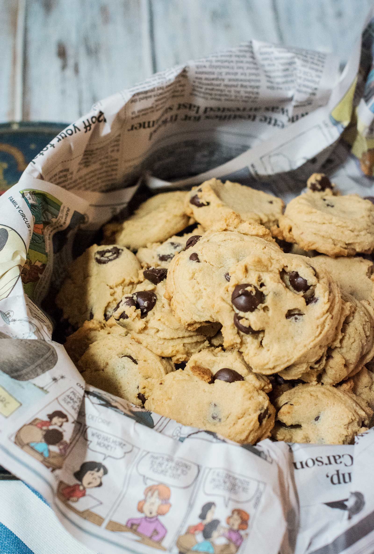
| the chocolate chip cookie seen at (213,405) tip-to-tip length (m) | 0.055 |
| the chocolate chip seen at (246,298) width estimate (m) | 0.013 |
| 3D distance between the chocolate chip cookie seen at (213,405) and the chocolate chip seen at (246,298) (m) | 0.048 |
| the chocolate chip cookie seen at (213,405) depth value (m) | 0.273 |
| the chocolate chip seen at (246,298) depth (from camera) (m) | 0.261 |
